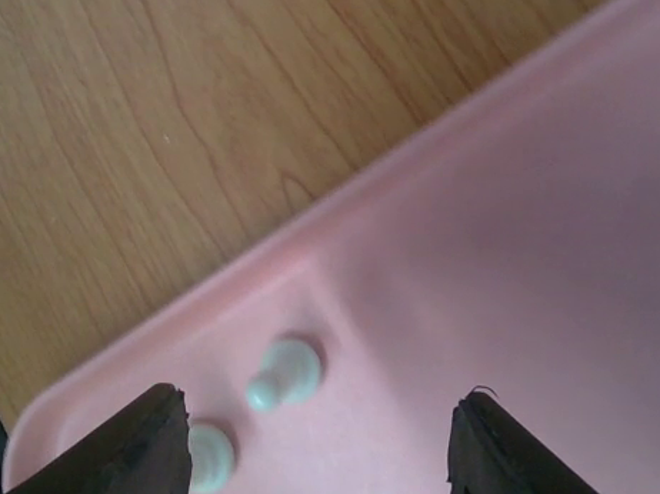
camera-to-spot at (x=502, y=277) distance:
0.13 metres
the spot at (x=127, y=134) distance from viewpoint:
0.16 metres
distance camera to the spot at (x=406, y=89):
0.13 metres
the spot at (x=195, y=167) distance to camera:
0.15 metres
